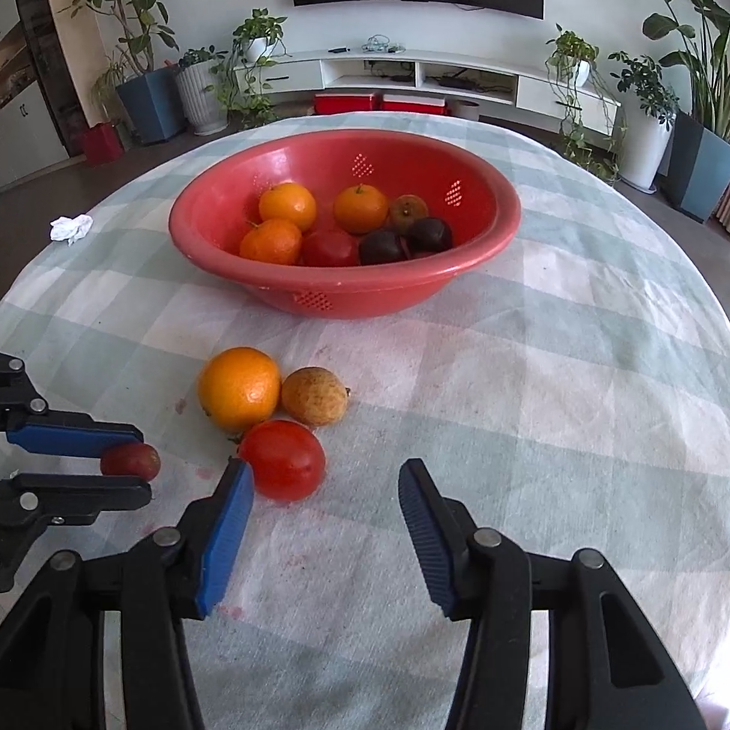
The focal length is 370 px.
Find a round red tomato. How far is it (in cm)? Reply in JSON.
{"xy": [286, 457], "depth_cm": 13.1}
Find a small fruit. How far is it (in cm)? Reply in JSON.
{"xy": [239, 383], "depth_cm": 14.6}
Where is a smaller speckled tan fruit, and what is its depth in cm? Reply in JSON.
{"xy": [313, 394], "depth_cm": 14.9}
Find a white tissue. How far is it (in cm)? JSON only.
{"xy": [69, 229], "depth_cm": 29.2}
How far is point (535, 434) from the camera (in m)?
0.147
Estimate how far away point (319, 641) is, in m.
0.110
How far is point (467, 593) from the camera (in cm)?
6.3
